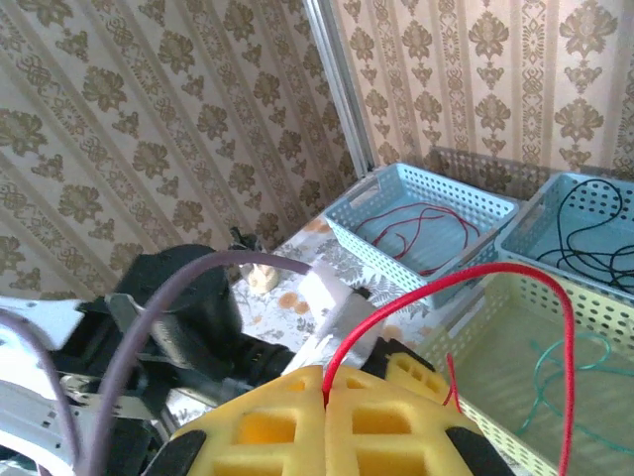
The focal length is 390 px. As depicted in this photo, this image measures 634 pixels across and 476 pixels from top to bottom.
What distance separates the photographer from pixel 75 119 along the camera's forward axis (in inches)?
24.23

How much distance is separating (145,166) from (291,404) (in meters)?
0.725

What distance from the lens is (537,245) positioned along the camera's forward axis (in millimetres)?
632

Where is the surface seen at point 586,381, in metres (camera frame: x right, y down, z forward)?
(0.321, 0.173, 0.460)

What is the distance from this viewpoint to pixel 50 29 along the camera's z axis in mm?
561

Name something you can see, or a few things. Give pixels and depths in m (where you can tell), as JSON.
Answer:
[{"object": "red cable", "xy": [426, 288]}, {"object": "pale yellow basket", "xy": [495, 307], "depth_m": 0.549}]

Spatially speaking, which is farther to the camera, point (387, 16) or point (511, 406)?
point (387, 16)

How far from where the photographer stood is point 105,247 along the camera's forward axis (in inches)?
27.75

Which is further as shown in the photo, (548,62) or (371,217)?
(371,217)

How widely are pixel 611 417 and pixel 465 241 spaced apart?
33.7 centimetres

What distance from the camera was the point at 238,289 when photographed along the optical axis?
806 millimetres

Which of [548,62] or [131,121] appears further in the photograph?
[131,121]

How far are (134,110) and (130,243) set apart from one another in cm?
24.3

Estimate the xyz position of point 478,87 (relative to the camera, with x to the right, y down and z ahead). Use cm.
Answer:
(28.4, -26.7, 68.5)

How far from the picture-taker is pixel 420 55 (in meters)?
0.731

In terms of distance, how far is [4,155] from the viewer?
57.2 cm

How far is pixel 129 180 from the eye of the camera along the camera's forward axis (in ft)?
2.284

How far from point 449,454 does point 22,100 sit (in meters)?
0.726
